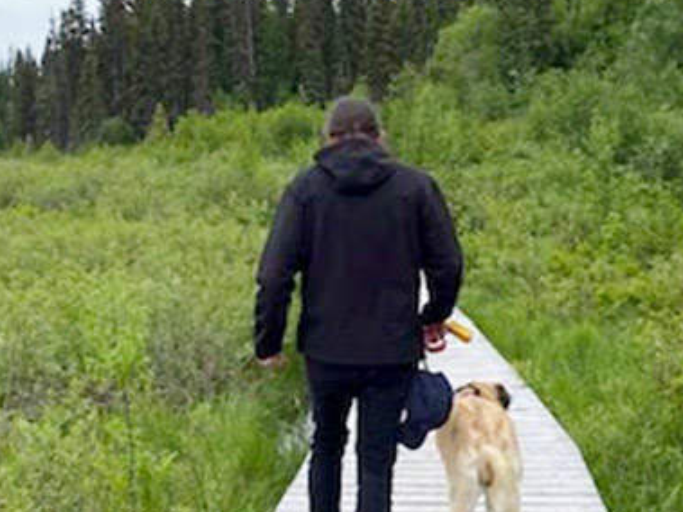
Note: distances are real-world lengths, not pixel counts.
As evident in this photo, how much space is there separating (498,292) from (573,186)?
8735mm

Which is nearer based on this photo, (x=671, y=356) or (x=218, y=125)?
(x=671, y=356)

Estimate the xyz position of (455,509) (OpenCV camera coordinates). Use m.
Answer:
(0.46, 1.02, 4.22)

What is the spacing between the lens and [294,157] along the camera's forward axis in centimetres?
3476

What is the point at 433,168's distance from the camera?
2917 cm

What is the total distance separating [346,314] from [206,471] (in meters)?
2.64

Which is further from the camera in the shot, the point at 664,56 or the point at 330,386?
the point at 664,56

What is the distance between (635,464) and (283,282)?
351 centimetres

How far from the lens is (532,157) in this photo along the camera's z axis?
2757 centimetres

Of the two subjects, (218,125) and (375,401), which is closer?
(375,401)

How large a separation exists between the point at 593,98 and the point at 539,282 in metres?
17.9

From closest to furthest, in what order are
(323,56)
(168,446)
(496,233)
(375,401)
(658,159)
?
1. (375,401)
2. (168,446)
3. (496,233)
4. (658,159)
5. (323,56)

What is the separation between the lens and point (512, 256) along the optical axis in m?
15.8

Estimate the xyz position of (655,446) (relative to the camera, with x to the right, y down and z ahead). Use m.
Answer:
(2.04, 1.24, 6.68)

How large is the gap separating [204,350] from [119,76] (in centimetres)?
7102

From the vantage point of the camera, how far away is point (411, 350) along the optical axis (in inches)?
155

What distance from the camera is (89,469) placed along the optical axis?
17.0ft

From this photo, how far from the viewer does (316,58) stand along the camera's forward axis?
69.3 meters

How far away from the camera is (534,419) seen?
24.9ft

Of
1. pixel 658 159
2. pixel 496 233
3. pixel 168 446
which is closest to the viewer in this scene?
pixel 168 446

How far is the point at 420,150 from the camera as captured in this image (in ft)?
102

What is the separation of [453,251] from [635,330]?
735 cm

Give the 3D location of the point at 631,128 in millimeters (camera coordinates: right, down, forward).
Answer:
(7323, -3202, 25640)
